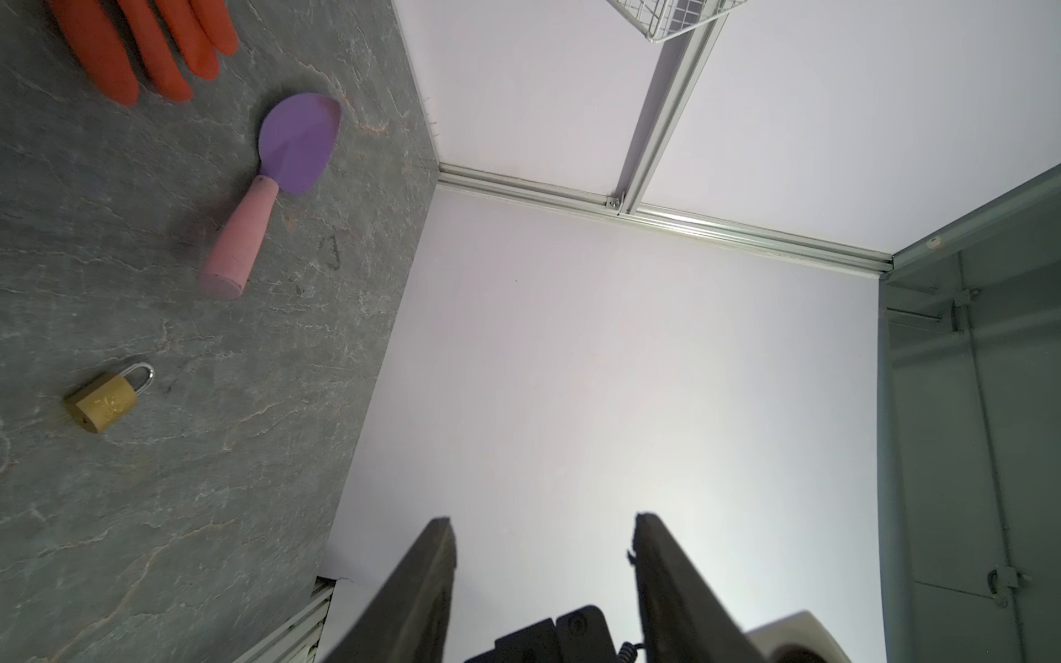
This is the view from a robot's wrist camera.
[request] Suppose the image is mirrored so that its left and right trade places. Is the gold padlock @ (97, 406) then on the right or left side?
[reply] right
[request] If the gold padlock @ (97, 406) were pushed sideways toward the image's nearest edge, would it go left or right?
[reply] left
